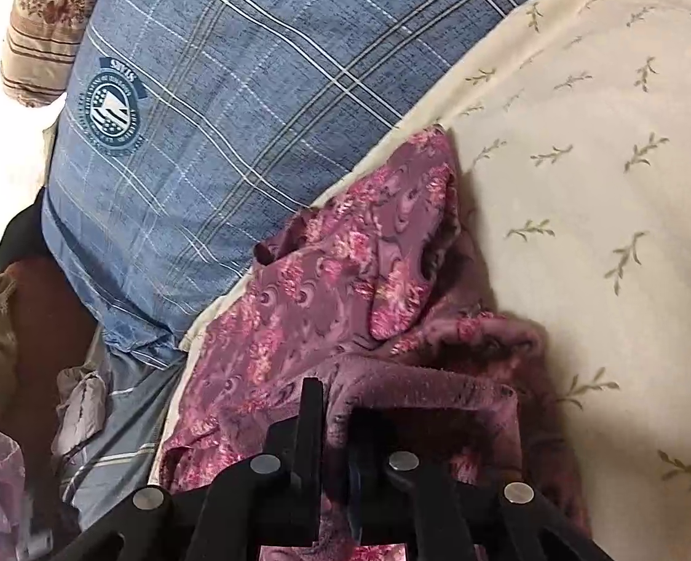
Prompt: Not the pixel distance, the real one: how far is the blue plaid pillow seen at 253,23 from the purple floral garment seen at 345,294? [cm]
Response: Best guess: 27.9 centimeters.

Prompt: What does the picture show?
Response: A black gripper is holding a patterned piece of fabric on a soft, printed surface, next to a plaid cushion-like item.

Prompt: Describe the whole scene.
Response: A black gripper reaches in from the bottom and pinches a fold of purple and pink floral fabric. The fabric lies on a cream surface printed with small leafy sprigs, beside a blue plaid pillow with a round emblem. More fabric items are partly visible along the left side.

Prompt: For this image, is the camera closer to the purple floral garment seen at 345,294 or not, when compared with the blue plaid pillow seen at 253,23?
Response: Yep

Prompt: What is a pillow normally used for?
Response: It is normally used to support the head while resting or sleeping.

